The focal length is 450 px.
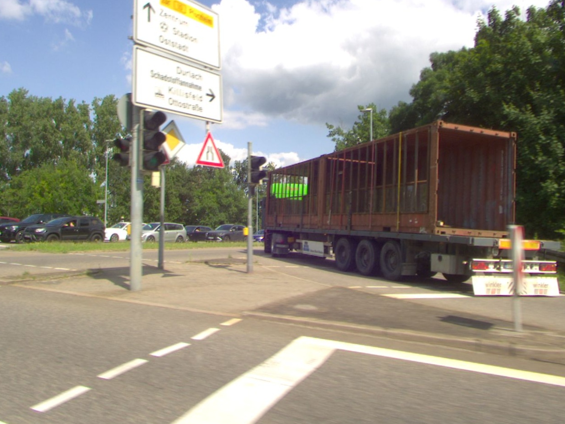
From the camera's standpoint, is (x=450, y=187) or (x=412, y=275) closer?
(x=412, y=275)

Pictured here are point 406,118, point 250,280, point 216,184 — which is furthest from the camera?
point 216,184

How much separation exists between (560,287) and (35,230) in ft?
72.9

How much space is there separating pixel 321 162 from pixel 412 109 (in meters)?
13.6

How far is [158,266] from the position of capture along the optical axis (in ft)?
42.9

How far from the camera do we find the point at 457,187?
1328cm

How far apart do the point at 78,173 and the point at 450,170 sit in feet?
228

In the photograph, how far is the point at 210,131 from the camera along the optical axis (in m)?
9.57

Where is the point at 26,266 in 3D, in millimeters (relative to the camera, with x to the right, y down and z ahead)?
(-7168, 1455, 12268)

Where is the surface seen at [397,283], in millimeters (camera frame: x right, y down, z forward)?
(2921, 1743, 11603)

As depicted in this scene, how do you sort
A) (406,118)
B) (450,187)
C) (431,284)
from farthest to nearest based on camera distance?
(406,118) → (450,187) → (431,284)

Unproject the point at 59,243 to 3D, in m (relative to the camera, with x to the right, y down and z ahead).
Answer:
(-10.07, 1.38, 19.82)

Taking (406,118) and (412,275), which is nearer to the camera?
(412,275)

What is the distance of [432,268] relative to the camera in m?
13.6

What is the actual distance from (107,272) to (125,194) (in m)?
65.4

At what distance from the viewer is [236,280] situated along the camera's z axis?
10780 mm

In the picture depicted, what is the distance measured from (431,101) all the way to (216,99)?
1986 centimetres

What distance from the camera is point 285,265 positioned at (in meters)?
16.3

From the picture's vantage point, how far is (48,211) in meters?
68.5

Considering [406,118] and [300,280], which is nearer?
[300,280]

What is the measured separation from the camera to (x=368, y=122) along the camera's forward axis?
34210mm

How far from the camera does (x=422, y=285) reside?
457 inches

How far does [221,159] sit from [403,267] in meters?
5.40
